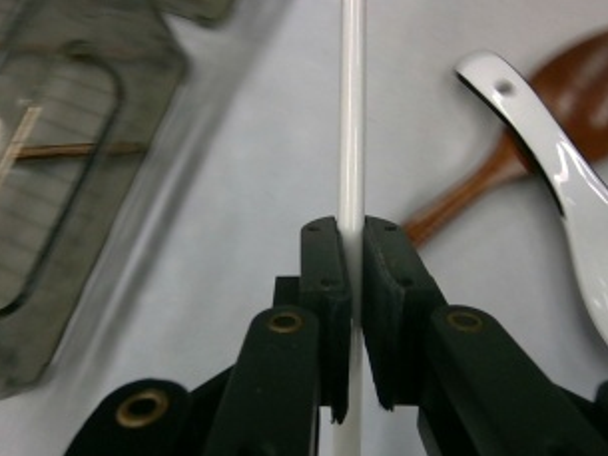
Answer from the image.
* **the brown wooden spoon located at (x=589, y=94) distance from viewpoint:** 0.146 m
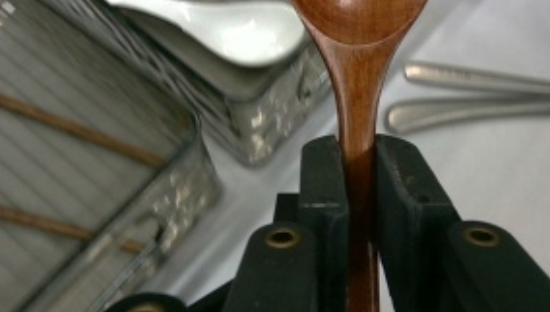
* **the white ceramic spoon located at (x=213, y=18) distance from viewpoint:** 0.237 m
